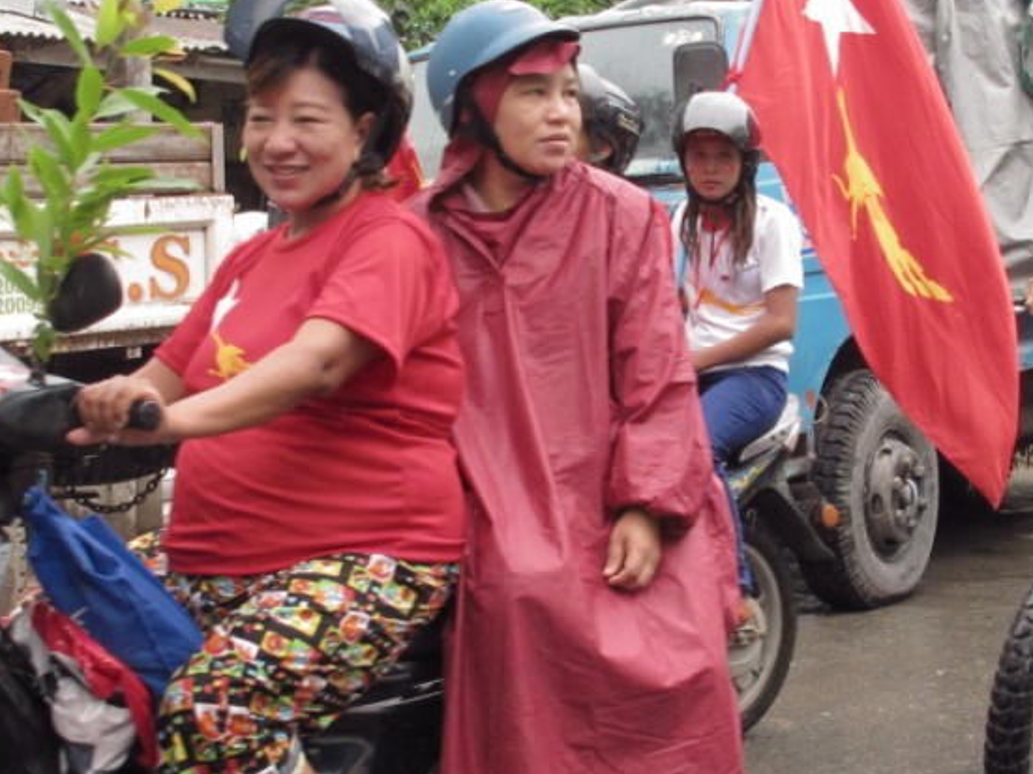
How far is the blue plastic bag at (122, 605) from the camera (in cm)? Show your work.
Opposite edges: (20, 504), (186, 664)
Actual size: about 32.2 cm
Apparent size = sqrt((186 - 20)^2 + (664 - 504)^2) = 231 px
Focal length: about 2090 px
Distance from the camera = focal length * actual size / apparent size = 2090 * 32.2 / 231 = 291.3 cm
